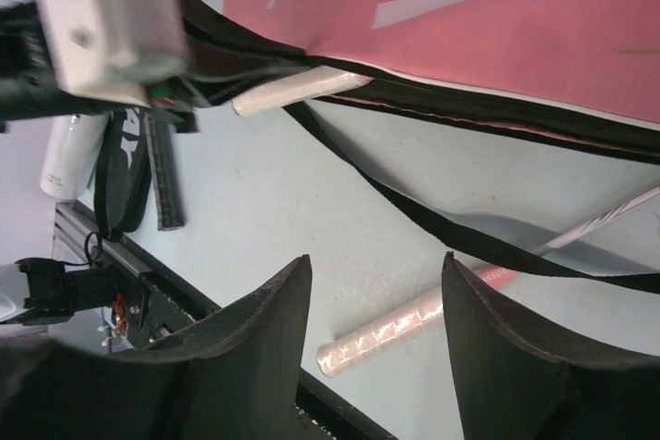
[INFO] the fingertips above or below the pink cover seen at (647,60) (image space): below
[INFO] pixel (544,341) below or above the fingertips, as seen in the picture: below
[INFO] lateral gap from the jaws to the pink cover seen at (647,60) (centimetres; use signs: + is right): 15.2
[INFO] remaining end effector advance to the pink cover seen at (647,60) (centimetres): 12.7
